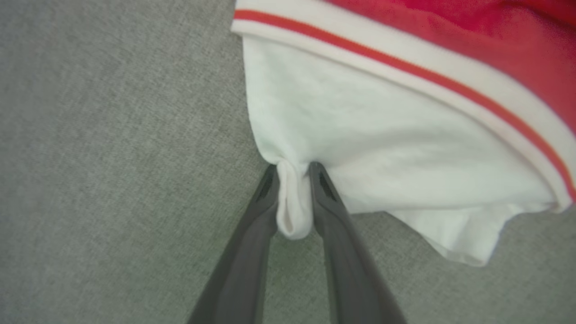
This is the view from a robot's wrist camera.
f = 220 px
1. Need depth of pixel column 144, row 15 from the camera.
8 cm.
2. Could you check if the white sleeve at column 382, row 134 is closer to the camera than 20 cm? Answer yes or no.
Yes.
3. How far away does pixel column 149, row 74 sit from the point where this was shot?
9 cm.
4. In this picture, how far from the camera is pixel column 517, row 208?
9 cm.
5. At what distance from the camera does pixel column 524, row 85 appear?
8 cm.
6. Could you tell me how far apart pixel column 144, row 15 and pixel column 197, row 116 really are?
5 cm.
